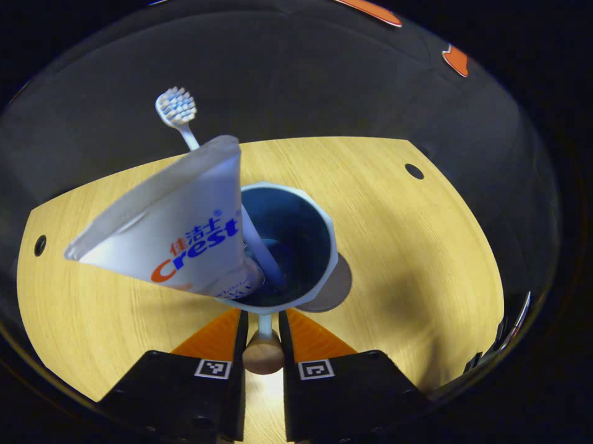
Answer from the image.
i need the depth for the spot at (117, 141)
Close to 0.212 m.

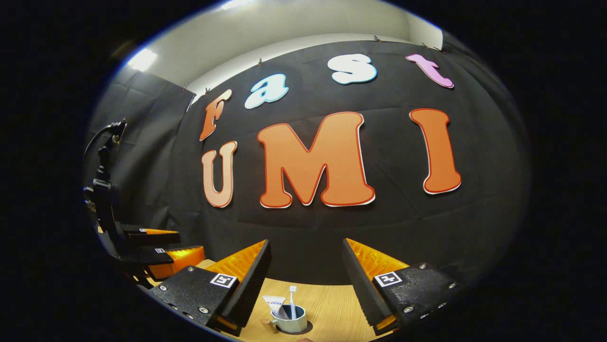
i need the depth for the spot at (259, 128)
Close to 0.499 m.

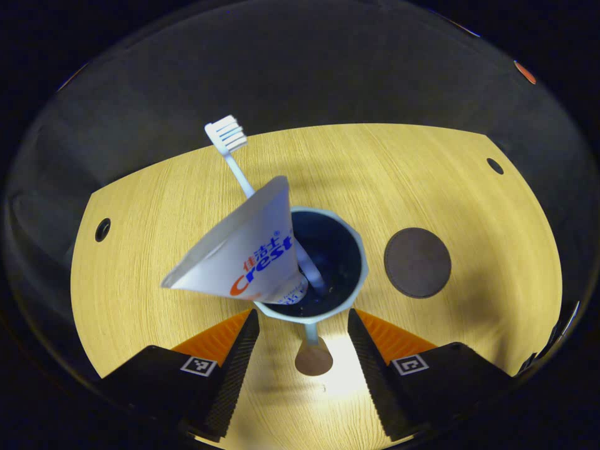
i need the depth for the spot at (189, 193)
Close to 0.353 m.

